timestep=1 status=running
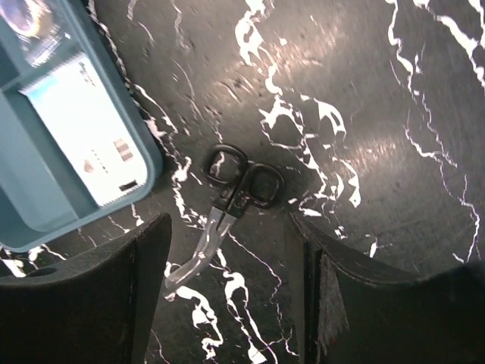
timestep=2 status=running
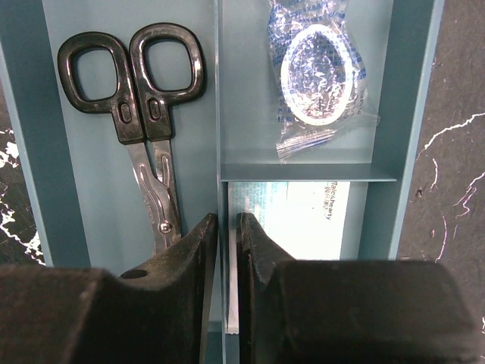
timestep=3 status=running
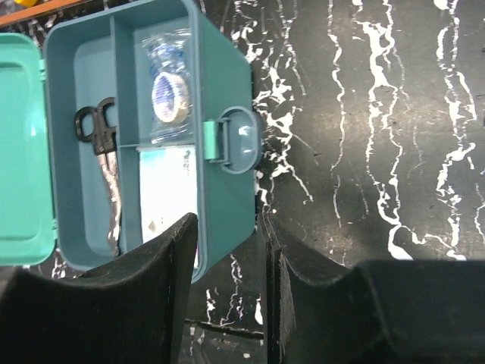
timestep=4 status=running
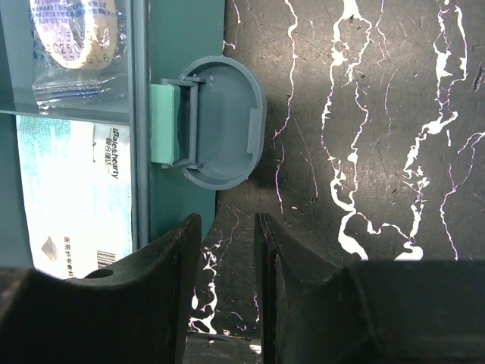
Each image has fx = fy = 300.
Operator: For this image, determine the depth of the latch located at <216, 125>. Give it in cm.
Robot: The z-distance from the camera to the latch located at <216, 125> is 14 centimetres.
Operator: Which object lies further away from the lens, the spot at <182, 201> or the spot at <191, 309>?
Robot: Between the spot at <191, 309> and the spot at <182, 201>, the one that lies farther from the camera is the spot at <191, 309>.
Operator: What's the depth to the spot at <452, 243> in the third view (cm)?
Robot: Relative to the camera, the spot at <452, 243> in the third view sits at a depth of 27 centimetres.
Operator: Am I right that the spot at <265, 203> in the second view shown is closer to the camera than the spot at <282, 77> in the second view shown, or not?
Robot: no
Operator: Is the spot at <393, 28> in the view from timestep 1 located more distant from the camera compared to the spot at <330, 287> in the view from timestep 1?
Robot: yes
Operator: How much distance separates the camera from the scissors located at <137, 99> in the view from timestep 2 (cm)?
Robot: The scissors located at <137, 99> in the view from timestep 2 is at a depth of 13 centimetres.
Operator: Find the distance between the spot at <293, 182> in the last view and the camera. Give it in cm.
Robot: The z-distance from the camera to the spot at <293, 182> in the last view is 23 centimetres.
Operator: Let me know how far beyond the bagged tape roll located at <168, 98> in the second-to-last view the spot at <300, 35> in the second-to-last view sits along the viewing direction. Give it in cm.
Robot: The spot at <300, 35> in the second-to-last view sits deeper in the scene than the bagged tape roll located at <168, 98> in the second-to-last view, by 8 centimetres.
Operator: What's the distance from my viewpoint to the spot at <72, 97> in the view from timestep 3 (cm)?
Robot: The z-distance from the camera to the spot at <72, 97> in the view from timestep 3 is 28 centimetres.
